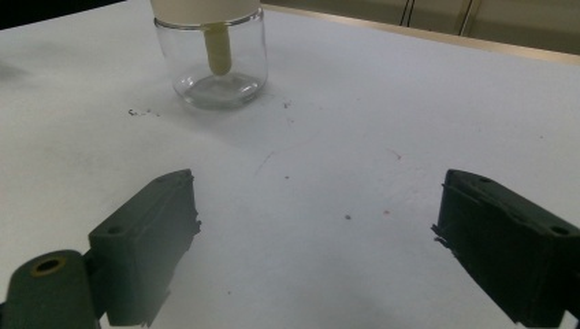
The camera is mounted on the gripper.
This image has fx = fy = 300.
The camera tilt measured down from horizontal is 42 deg.
